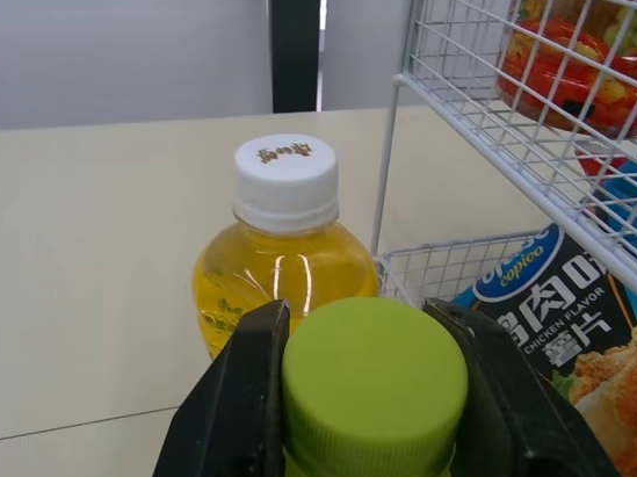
Prompt: Does the white cap surpass 1.1 centimetres in width? Format: JSON
Response: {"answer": true}

Prompt: How much distance separates the camera from the white cap? Report lengths in cm. Format: JSON
Response: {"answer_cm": 11.7}

Prompt: What's the as-the-crow-flies distance from the lime-capped bottle to the white cap? Report lengths in cm. Format: JSON
Response: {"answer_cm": 6.3}

Prompt: How far from the camera would you say the lime-capped bottle is? Report lengths in cm. Format: JSON
Response: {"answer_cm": 6.9}

